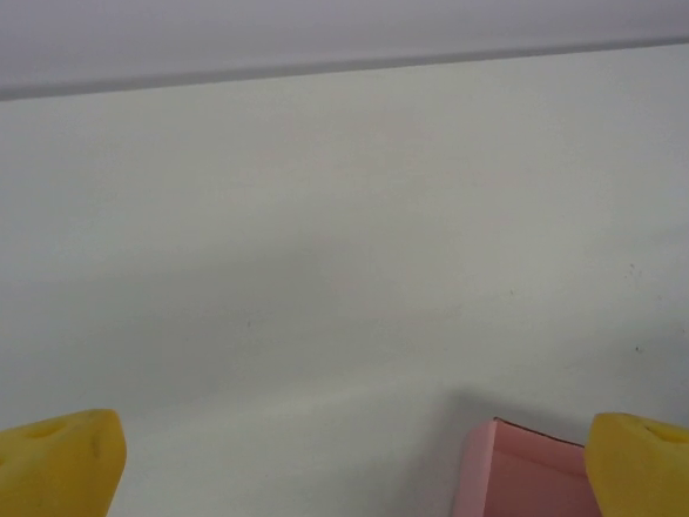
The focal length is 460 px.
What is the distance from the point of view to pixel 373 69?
0.47m

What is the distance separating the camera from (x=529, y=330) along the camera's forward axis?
32.8cm

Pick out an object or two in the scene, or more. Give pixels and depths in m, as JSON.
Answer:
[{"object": "box", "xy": [526, 492], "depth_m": 0.269}]

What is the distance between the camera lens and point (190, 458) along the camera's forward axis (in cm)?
26.5

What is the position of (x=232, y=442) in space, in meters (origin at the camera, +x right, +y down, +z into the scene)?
(-0.066, 0.109, 0.272)

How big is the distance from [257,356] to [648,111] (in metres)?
0.46

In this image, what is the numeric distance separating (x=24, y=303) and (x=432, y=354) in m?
0.28

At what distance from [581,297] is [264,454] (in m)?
0.25

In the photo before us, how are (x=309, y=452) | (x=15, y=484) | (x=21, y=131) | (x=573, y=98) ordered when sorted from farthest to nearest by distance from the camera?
(x=573, y=98) → (x=21, y=131) → (x=309, y=452) → (x=15, y=484)

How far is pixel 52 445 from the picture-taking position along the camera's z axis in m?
0.07

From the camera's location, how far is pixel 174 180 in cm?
37.4

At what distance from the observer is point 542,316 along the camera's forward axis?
0.33m

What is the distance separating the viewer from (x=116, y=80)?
44.7cm

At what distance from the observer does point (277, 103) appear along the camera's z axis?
0.43 m

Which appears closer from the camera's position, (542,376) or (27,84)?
(542,376)

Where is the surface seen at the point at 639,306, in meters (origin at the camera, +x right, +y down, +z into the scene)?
(0.224, 0.036, 0.346)

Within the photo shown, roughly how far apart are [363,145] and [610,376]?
0.27 meters

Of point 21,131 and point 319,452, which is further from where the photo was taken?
point 21,131
